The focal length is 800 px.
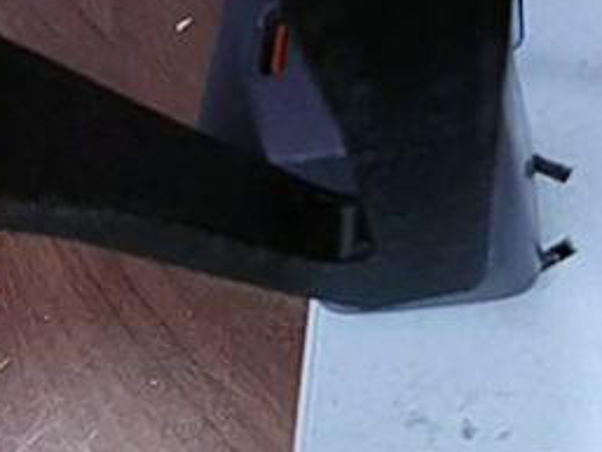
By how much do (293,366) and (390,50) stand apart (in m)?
0.135

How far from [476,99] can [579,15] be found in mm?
75

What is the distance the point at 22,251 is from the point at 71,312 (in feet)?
0.077

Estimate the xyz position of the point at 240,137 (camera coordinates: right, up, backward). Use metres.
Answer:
(-0.006, 0.008, -0.072)

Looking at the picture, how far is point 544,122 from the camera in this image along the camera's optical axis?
0.337 ft

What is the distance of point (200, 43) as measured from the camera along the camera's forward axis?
204mm

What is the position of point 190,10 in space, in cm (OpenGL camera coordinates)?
(-3.1, 5.7, -20.9)

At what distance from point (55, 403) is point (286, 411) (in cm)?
5.9

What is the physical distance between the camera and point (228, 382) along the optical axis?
17.4cm

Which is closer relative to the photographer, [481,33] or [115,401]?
[481,33]

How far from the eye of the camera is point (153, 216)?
59 millimetres

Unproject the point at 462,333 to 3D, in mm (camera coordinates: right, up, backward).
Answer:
(19, -13, -91)

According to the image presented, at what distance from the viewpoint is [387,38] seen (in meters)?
0.040

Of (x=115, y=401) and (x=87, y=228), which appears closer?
(x=87, y=228)

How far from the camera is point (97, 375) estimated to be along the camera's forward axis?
0.603ft

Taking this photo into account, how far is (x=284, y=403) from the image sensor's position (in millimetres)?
168

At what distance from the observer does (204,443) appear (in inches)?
6.72

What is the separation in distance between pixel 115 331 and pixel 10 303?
3.3 centimetres

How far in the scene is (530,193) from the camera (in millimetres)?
88
